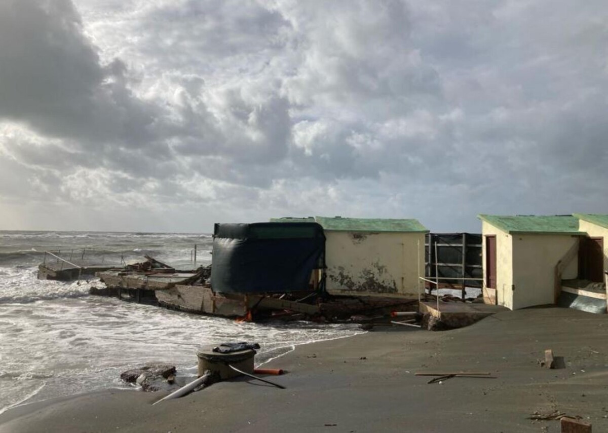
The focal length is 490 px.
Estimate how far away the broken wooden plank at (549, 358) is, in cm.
762.5
